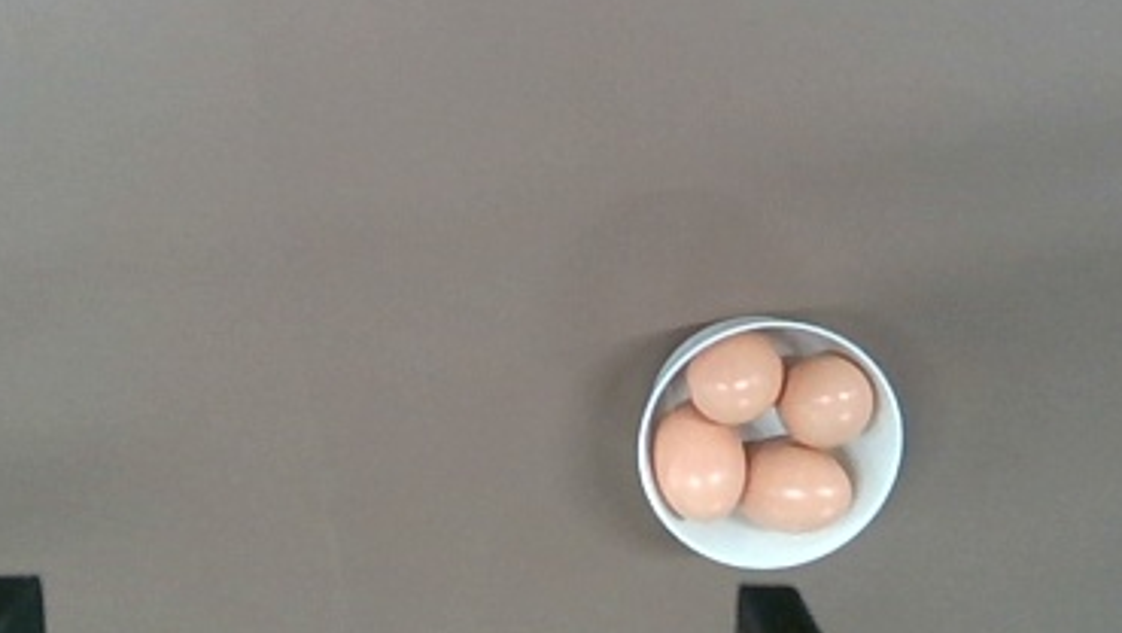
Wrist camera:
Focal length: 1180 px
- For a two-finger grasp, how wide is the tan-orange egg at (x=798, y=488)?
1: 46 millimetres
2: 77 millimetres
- 1: 46 millimetres
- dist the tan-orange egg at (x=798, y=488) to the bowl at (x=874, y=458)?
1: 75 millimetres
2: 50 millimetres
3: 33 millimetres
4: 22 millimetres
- 2: 50 millimetres
